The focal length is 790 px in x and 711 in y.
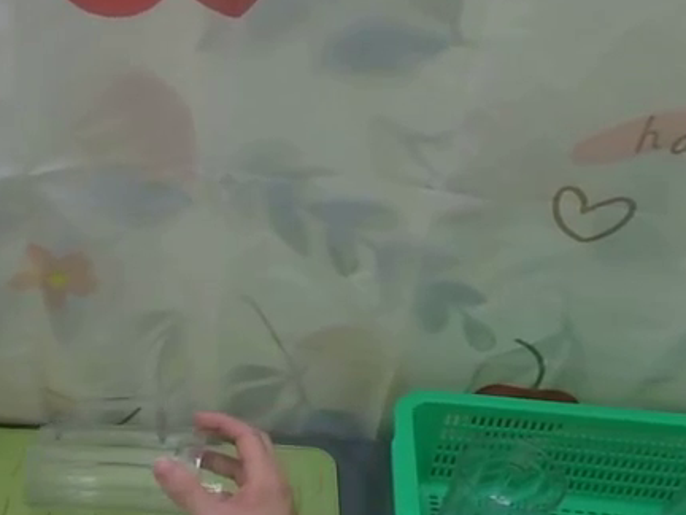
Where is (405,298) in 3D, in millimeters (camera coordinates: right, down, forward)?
(51, 39, 684)

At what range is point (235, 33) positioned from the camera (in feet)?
1.723

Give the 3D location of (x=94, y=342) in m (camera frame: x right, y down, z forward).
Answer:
(-0.221, 0.083, 0.677)

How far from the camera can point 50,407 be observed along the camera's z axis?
0.726 meters

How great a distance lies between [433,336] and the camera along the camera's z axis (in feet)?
2.334

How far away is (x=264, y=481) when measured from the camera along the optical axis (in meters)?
0.501

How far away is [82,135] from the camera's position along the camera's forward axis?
1.830 ft

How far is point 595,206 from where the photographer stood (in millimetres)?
618

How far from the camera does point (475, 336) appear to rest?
715 mm

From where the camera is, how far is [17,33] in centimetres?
50.3

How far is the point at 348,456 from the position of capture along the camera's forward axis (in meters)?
0.802

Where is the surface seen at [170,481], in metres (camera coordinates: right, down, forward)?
(-0.114, 0.165, 0.500)
